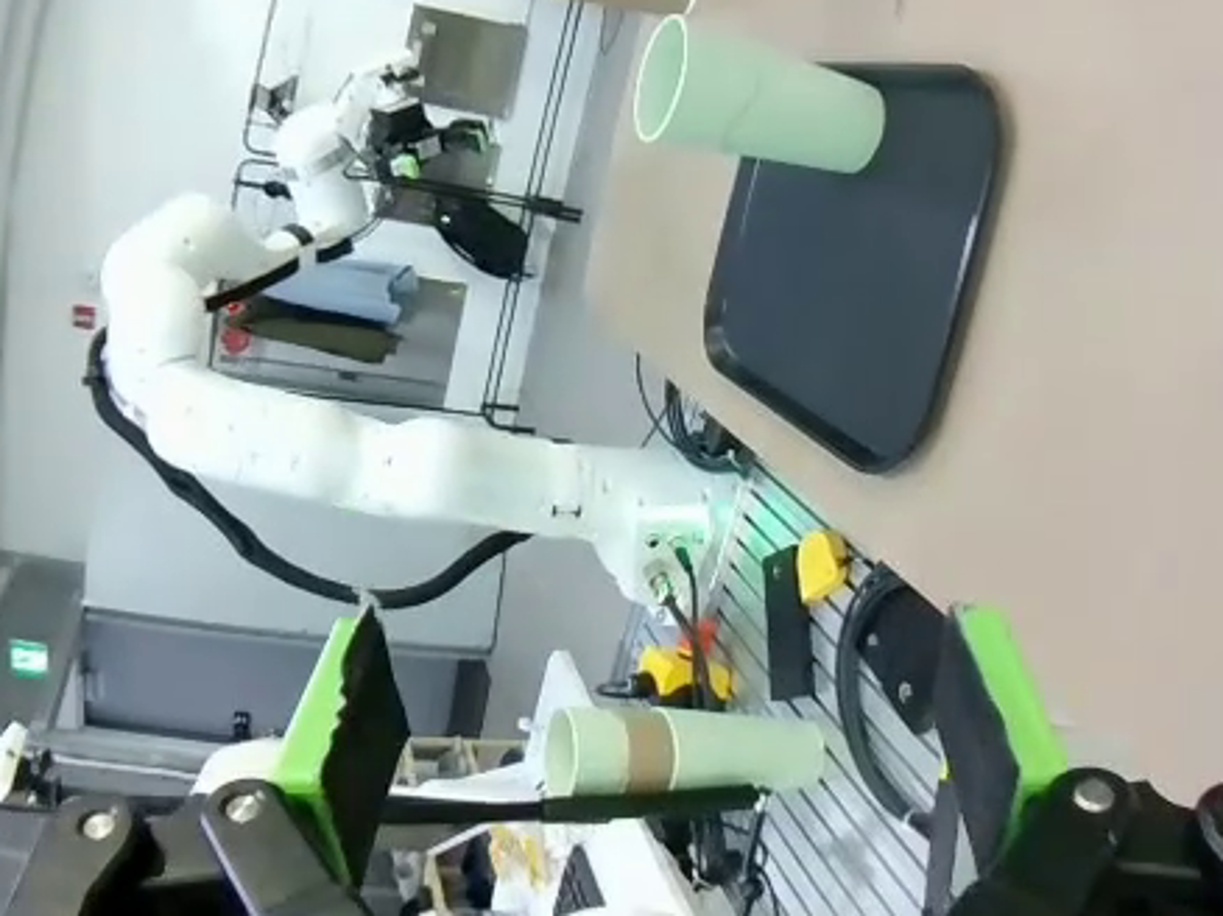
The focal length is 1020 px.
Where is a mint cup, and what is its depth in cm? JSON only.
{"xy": [713, 90], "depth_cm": 62.0}
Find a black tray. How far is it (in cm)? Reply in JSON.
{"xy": [844, 277], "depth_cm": 71.0}
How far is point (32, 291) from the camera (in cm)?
387.1
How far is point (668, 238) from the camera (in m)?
1.035
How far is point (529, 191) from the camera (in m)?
4.370
